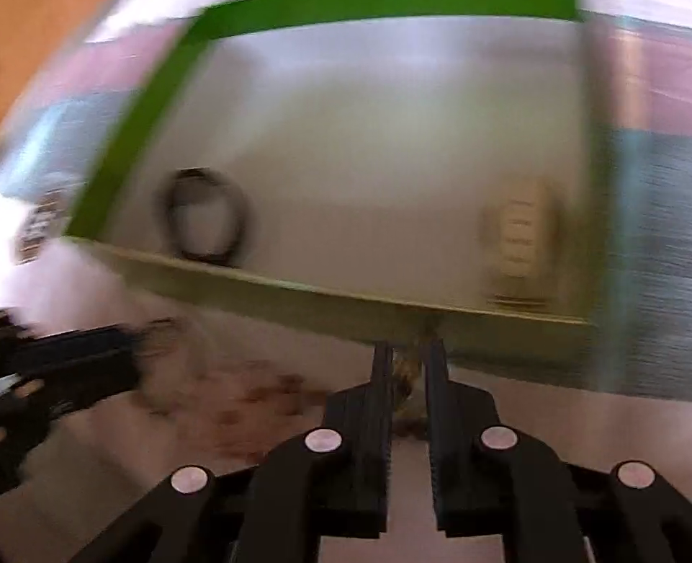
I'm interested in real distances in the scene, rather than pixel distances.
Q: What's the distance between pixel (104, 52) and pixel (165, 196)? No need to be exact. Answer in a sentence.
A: The segment joining pixel (104, 52) and pixel (165, 196) has a length of 16 in.
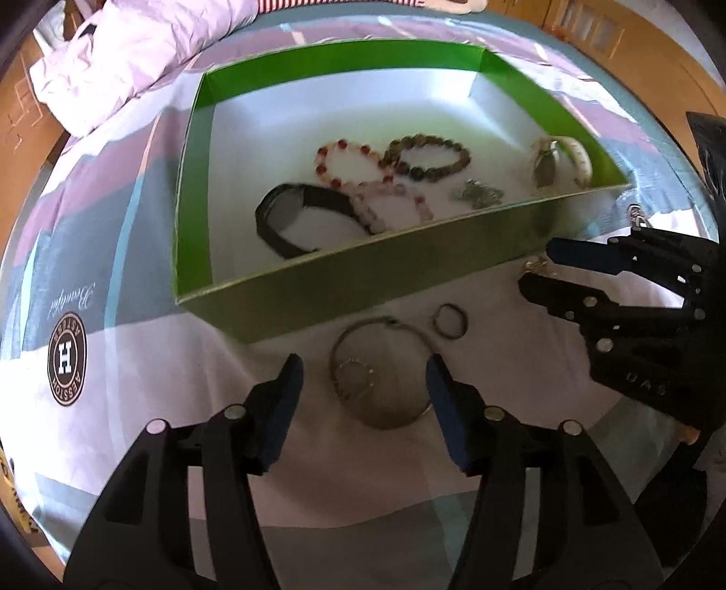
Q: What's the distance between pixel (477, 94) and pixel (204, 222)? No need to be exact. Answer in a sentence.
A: The segment joining pixel (477, 94) and pixel (204, 222) has a length of 12 in.
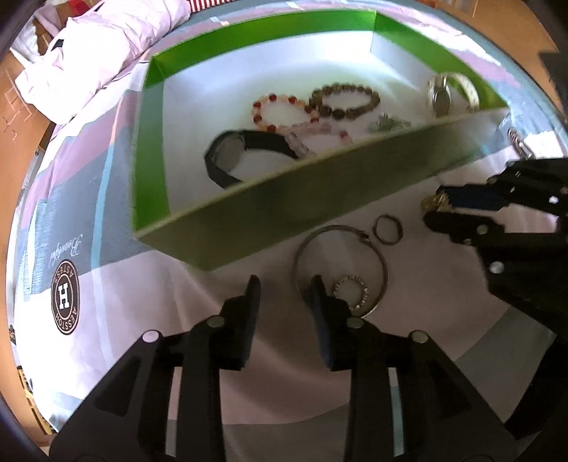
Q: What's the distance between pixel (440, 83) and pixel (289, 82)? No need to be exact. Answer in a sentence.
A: The segment joining pixel (440, 83) and pixel (289, 82) has a length of 6 in.
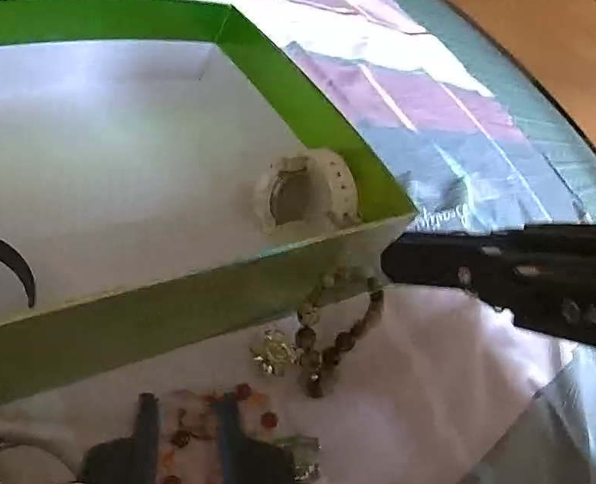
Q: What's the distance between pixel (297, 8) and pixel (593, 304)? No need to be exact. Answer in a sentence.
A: The segment joining pixel (297, 8) and pixel (593, 304) has a length of 23 in.
